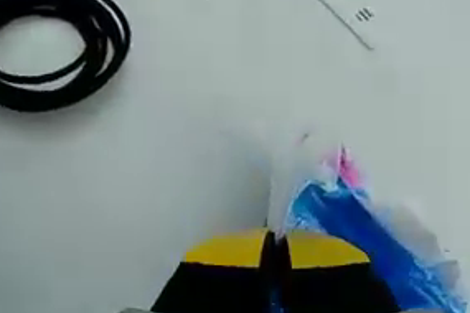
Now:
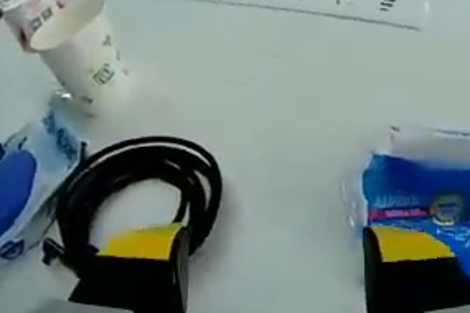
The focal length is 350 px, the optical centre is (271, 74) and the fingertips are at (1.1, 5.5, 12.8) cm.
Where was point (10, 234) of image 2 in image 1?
out of view
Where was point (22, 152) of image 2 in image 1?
out of view
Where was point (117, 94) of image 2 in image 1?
out of view
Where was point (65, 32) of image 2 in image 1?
out of view
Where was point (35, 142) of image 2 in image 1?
out of view
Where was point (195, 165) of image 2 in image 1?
[111, 33]
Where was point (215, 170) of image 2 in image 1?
[124, 47]
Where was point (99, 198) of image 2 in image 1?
[17, 13]
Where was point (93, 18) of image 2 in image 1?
out of view
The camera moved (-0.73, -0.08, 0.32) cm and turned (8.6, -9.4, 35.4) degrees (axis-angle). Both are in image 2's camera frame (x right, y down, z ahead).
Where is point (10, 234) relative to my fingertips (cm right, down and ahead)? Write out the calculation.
In image 1: out of view, so can't triangulate
Estimated depth ≈ 18.6 cm
Right of the camera ≈ -19.5 cm
Down from the camera ≈ 12.0 cm
Offset = (right, down, depth) − fingertips = (-19.5, 12.0, 18.6) − (1.1, 5.5, 12.8) = (-20.6, 6.5, 5.8) cm
Would closing now pinch that exact spot? no
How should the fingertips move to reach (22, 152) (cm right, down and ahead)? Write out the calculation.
In image 1: out of view, so can't triangulate
Estimated depth ≈ 25.0 cm
Right of the camera ≈ -22.4 cm
Down from the camera ≈ 7.0 cm
Offset = (right, down, depth) − fingertips = (-22.4, 7.0, 25.0) − (1.1, 5.5, 12.8) = (-23.5, 1.5, 12.2) cm
Would closing now pinch that exact spot? no
